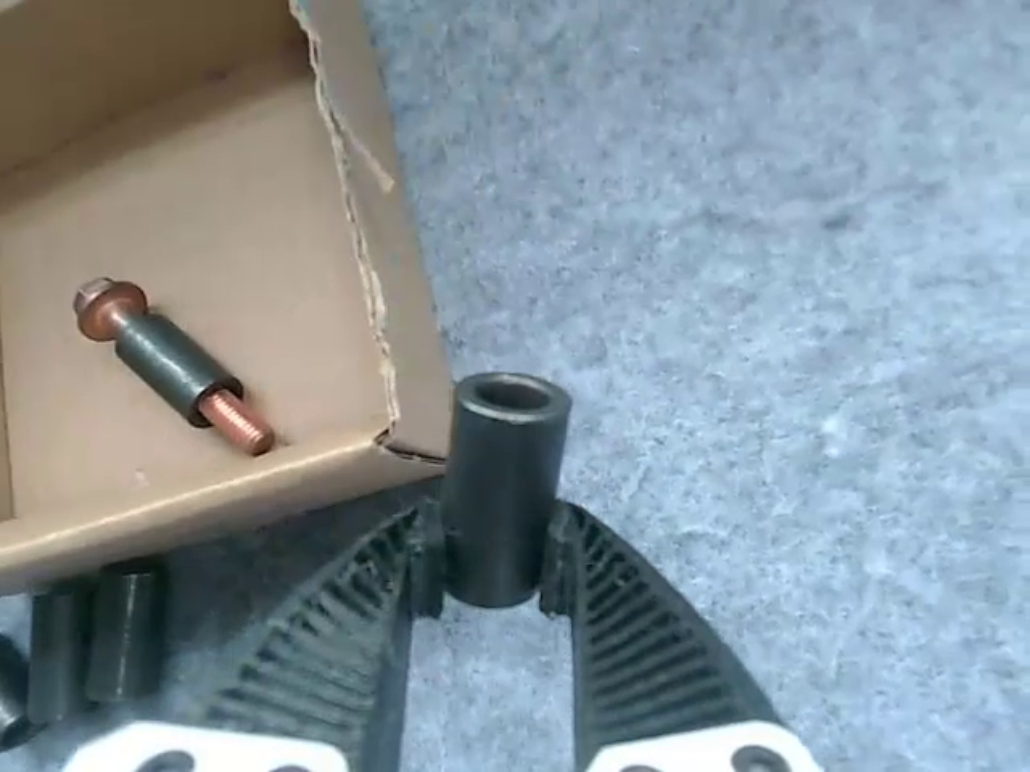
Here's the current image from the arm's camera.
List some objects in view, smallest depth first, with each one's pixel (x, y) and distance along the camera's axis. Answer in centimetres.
copper bolt: [103, 307], 21.3 cm
cardboard box: [235, 161], 23.2 cm

